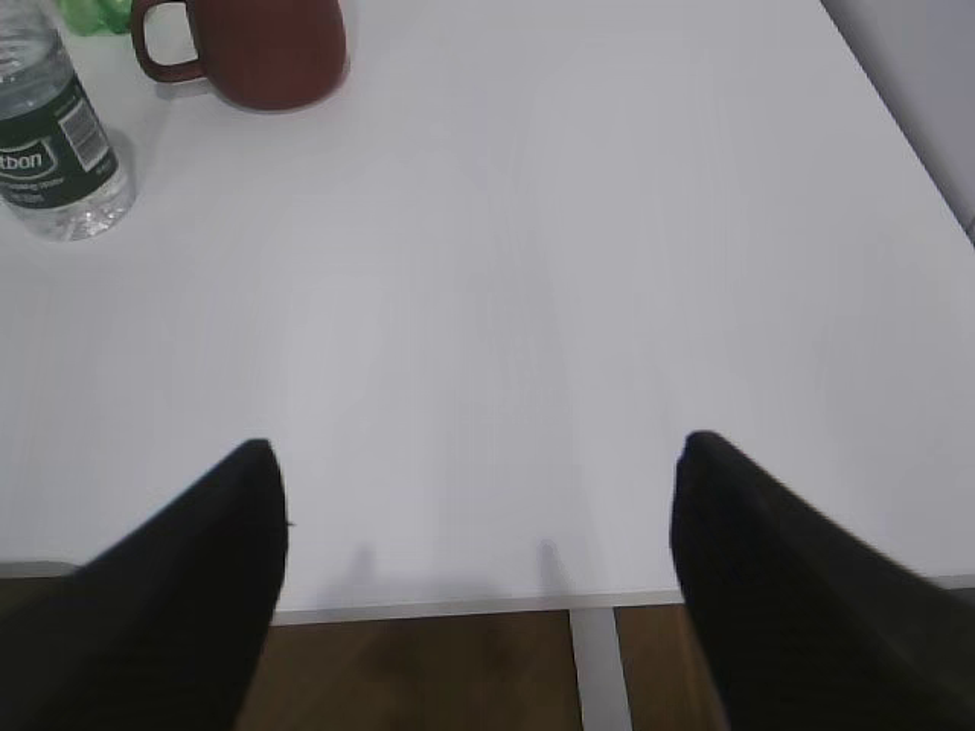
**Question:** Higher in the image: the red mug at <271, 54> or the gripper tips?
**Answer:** The red mug at <271, 54> is higher in the image.

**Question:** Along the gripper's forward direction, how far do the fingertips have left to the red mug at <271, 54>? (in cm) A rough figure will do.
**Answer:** 34 centimeters or so.

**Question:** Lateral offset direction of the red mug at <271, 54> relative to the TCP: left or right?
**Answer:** Hmm, left.

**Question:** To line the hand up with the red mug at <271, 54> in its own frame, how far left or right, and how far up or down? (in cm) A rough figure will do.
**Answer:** The gripper should go 11 centimeters to the left and 4 centimeters up.

